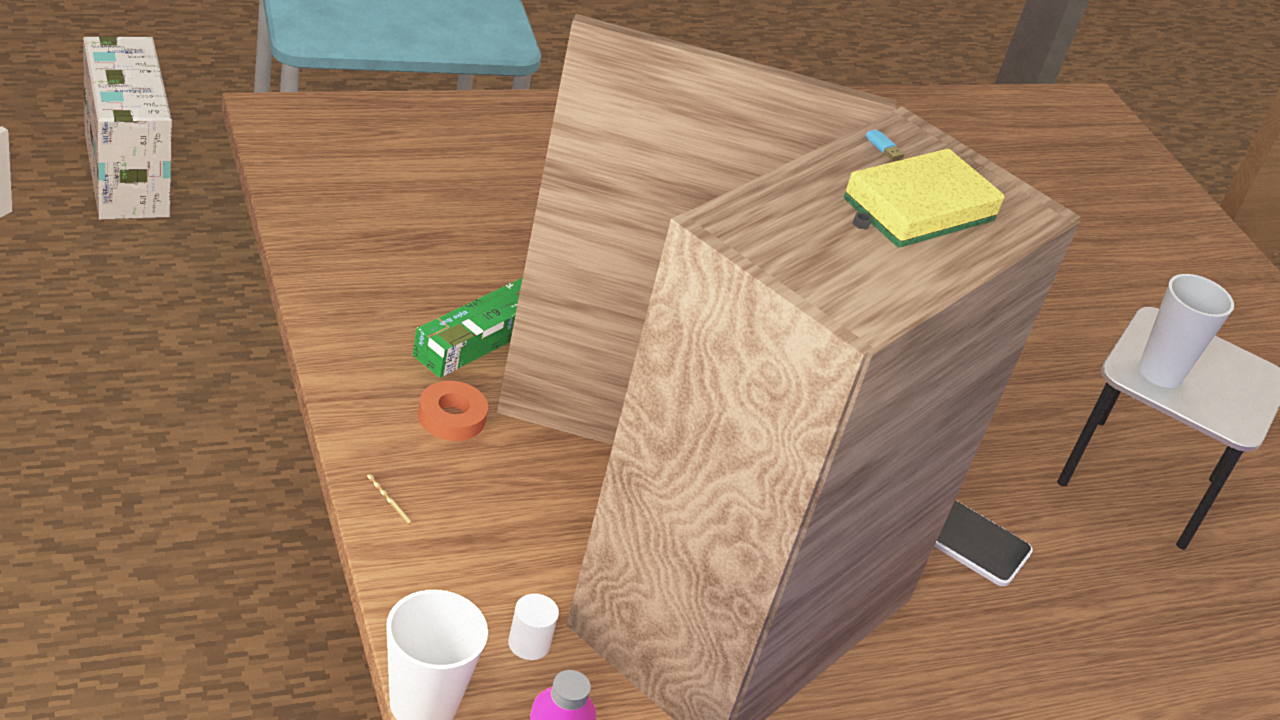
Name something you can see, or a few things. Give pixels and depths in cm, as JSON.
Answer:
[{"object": "box", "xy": [468, 331], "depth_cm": 177.4}]

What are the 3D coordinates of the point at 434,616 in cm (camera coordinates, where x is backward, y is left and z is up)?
(-143.1, 17.4, -21.7)

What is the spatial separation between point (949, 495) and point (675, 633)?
0.294m

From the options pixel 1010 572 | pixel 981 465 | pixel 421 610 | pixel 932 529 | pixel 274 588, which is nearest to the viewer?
pixel 421 610

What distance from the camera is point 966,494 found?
1.794 metres

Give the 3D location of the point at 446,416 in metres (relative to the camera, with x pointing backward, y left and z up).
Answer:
(-1.700, 0.195, -0.057)

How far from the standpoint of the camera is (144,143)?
289.6 centimetres

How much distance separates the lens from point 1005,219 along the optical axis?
1344 millimetres

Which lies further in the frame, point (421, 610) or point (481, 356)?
point (481, 356)

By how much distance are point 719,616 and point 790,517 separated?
0.482ft

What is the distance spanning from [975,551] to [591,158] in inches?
22.49

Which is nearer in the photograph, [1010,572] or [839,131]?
[839,131]

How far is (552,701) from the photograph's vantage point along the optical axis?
1354 millimetres

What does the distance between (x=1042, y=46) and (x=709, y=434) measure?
2.498 m

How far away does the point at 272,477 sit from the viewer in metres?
2.590

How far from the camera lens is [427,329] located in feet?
5.787

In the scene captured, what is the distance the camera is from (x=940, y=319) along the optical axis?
1.243m

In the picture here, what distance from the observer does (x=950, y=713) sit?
155.9 centimetres
